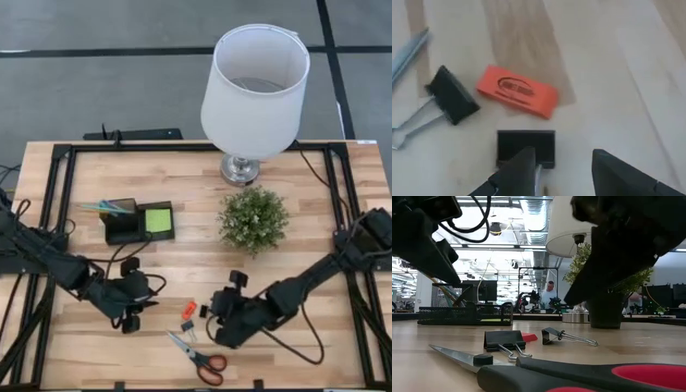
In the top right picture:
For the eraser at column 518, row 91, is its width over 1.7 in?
nope
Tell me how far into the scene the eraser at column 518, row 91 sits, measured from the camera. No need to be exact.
16 cm or so.
